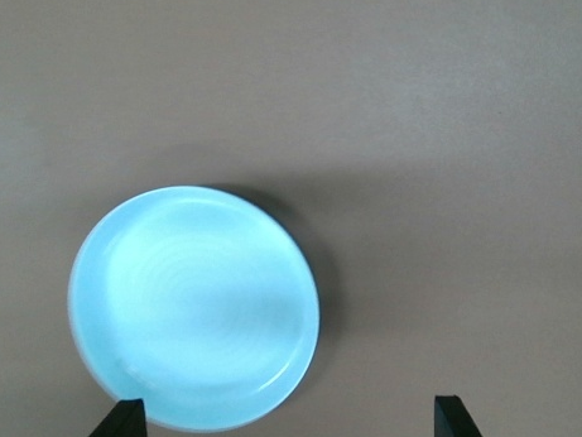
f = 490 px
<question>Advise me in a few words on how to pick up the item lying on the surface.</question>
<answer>Grip it gently by the rim</answer>
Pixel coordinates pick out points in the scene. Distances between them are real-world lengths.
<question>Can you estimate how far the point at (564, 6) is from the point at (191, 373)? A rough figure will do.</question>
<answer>Roughly 37 cm</answer>
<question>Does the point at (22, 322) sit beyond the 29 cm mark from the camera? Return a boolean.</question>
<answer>True</answer>
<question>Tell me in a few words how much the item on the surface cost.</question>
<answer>Can't tell from the photo</answer>
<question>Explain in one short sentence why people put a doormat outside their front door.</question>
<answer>It lets people wipe dirt off their shoes before coming inside.</answer>
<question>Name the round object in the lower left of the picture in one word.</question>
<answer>Plate</answer>
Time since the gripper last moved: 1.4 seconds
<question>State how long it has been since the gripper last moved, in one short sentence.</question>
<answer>The gripper last moved 1.4 seconds ago.</answer>
